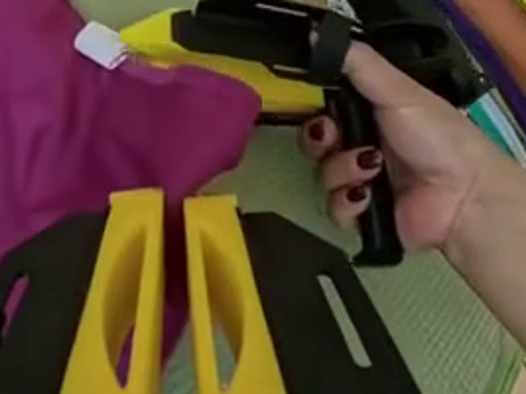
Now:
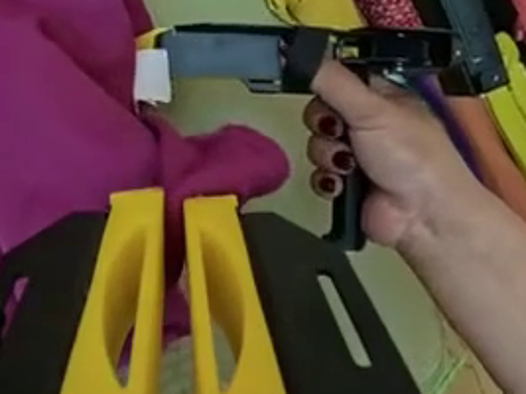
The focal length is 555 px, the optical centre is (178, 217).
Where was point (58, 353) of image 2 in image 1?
on the gripper
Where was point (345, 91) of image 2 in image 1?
moved
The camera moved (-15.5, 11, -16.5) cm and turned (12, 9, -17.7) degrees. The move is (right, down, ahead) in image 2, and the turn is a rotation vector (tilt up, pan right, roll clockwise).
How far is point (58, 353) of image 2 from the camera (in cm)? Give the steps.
In image 1: it moves with the camera, so can't triangulate
Depth by eye: about 8.4 cm
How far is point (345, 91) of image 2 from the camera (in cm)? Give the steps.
In image 1: it moved, so can't triangulate
Depth by eye: about 27.0 cm
